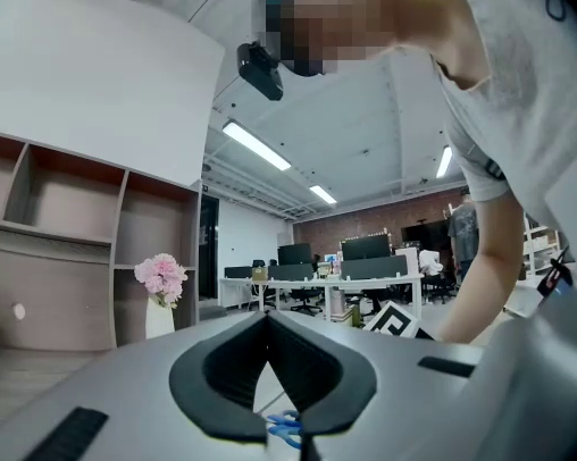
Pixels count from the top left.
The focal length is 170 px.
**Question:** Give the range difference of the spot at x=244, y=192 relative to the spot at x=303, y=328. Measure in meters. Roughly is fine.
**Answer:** approximately 4.0 m

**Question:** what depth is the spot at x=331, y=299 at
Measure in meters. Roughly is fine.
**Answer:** approximately 2.4 m

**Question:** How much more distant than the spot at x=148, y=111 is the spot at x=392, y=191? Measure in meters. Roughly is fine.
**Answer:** approximately 3.9 m

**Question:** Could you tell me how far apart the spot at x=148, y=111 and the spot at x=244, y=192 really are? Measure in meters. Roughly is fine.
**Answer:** approximately 3.7 m

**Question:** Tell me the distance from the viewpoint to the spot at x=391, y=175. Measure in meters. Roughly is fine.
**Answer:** approximately 3.8 m

